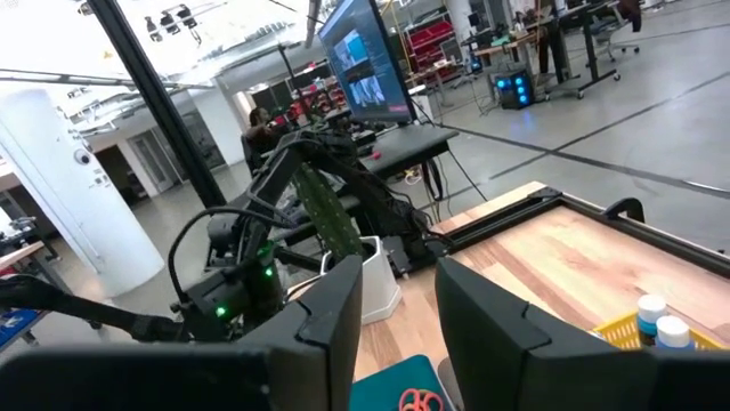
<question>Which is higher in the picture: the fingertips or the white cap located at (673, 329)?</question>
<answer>the fingertips</answer>
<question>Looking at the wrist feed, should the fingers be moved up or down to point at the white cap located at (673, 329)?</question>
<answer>down</answer>
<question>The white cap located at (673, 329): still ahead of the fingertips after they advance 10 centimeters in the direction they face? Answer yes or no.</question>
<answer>yes</answer>
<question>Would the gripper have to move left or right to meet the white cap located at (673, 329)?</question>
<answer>right</answer>
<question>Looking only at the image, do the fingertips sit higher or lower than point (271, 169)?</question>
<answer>lower</answer>
